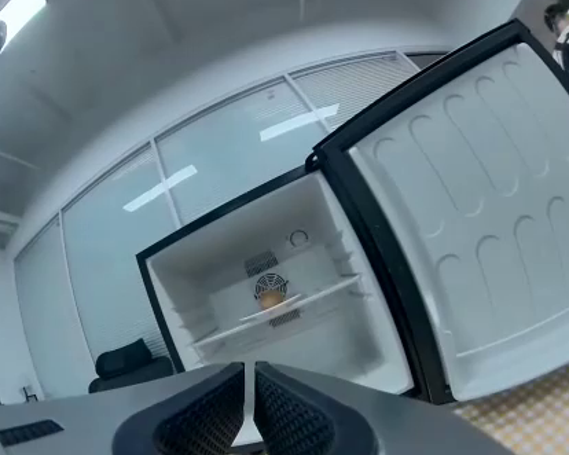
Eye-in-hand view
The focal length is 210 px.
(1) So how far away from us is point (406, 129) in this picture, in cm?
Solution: Approximately 27.0 cm.
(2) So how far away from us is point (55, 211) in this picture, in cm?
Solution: Approximately 121.7 cm.
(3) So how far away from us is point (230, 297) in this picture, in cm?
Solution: Approximately 52.4 cm.
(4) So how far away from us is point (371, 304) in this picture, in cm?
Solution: Approximately 35.1 cm.
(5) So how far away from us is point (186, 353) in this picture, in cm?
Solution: Approximately 31.7 cm.
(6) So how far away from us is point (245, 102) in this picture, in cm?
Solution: Approximately 138.8 cm.
